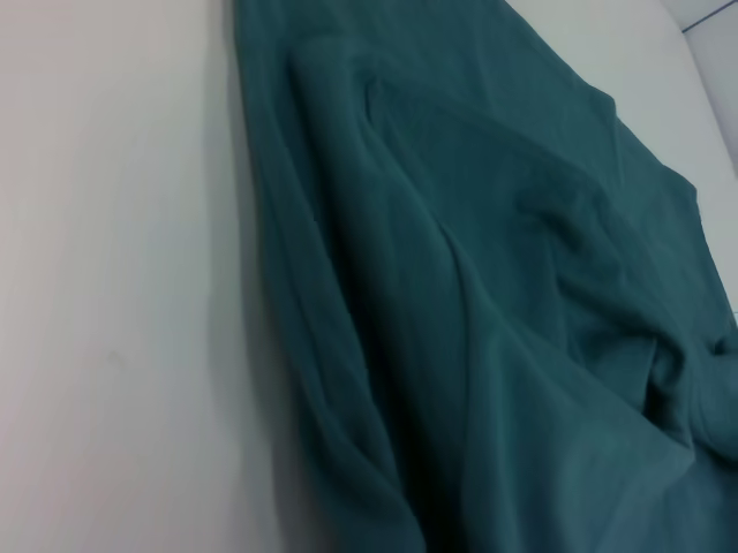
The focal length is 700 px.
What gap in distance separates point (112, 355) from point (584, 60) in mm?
537

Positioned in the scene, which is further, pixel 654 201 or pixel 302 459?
pixel 654 201

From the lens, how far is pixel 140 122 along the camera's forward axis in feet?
0.66

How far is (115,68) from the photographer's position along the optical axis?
20.2 cm

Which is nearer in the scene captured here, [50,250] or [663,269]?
[50,250]

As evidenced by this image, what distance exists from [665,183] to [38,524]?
0.60 m

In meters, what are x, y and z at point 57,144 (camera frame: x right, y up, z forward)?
(-0.076, 0.034, 0.178)

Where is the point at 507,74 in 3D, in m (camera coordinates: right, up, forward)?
(0.090, 0.129, 0.438)

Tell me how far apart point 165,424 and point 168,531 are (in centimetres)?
2.5

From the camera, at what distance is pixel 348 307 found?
0.23 meters

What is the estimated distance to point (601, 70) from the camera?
628 millimetres

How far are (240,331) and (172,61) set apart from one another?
0.292 ft

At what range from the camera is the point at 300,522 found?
0.19 m

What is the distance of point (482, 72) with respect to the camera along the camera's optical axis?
1.333 ft

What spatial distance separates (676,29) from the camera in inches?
42.00

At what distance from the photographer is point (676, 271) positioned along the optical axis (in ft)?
1.79

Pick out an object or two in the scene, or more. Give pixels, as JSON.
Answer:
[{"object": "blue shirt", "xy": [461, 347]}]

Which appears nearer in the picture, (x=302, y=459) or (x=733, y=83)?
(x=302, y=459)
